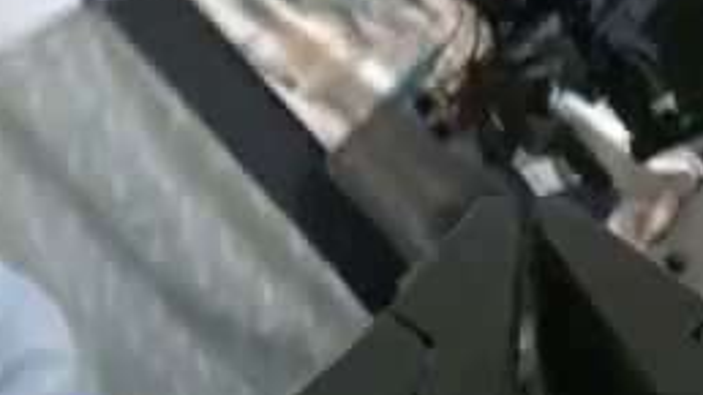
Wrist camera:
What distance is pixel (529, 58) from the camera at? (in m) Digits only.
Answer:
0.883
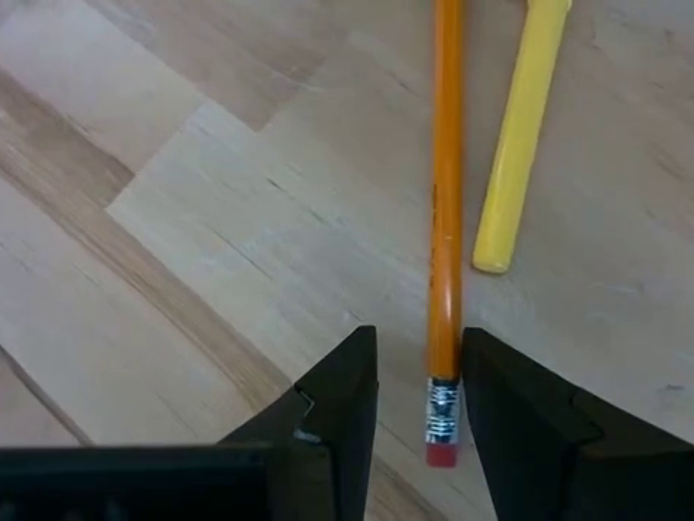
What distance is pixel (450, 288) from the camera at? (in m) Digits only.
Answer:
0.113
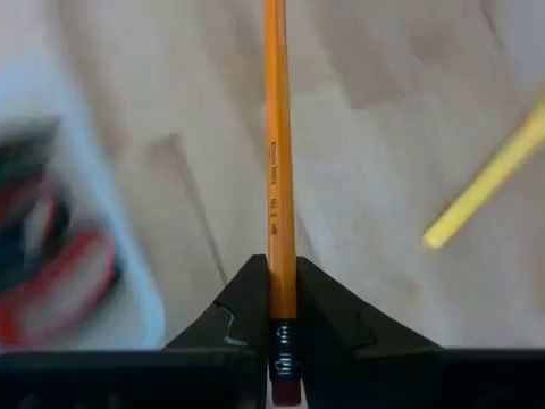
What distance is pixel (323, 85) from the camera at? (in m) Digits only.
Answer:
0.192
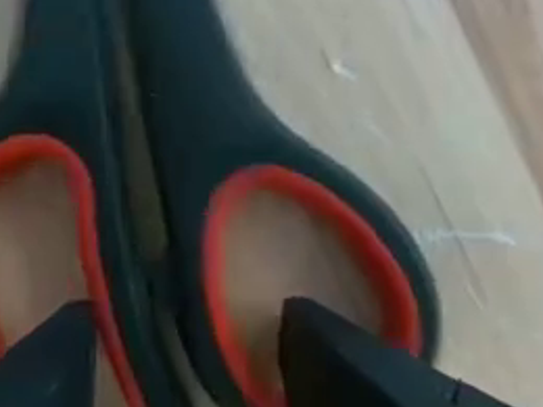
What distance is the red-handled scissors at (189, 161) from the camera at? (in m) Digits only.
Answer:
0.106
